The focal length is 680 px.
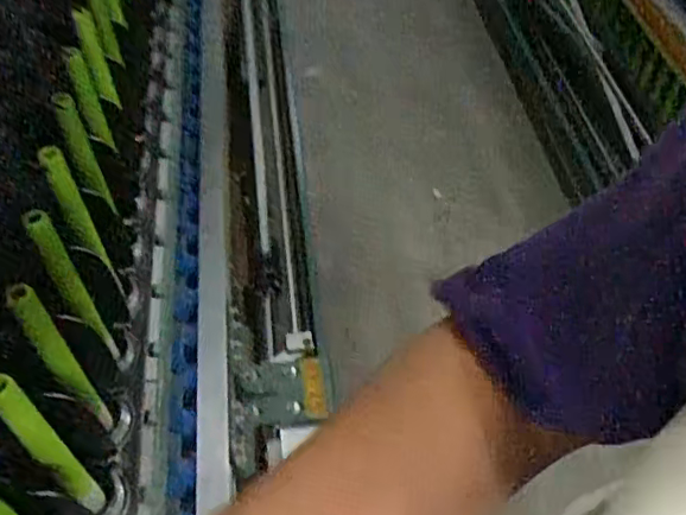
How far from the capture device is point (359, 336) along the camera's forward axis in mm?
1595

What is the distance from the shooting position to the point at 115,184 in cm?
74.7

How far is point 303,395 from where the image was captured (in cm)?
110.9

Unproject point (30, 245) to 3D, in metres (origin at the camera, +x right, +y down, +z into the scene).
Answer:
(-0.238, -0.009, 0.520)

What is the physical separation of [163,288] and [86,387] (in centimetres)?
18.8

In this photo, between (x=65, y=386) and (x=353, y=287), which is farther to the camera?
(x=353, y=287)

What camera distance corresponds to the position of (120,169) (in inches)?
30.33

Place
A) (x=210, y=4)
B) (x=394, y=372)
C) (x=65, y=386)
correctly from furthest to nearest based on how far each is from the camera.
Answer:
(x=210, y=4), (x=65, y=386), (x=394, y=372)

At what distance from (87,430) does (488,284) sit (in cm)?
40.7

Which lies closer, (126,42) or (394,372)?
(394,372)

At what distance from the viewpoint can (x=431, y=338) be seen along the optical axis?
0.305m

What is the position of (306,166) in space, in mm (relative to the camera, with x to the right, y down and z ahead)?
(-95, -239, 1800)

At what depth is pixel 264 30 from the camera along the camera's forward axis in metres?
2.073

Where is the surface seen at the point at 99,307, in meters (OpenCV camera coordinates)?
(-0.227, 0.047, 0.636)

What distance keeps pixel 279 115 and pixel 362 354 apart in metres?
0.685

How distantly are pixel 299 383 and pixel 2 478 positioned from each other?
672mm

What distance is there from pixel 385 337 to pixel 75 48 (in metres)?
1.008

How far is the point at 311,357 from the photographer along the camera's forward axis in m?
1.180

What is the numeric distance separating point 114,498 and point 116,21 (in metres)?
0.573

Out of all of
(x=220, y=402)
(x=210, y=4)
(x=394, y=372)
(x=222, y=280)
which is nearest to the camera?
(x=394, y=372)

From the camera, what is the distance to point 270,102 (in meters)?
1.778

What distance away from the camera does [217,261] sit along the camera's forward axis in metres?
1.261

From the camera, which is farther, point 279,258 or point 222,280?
point 279,258
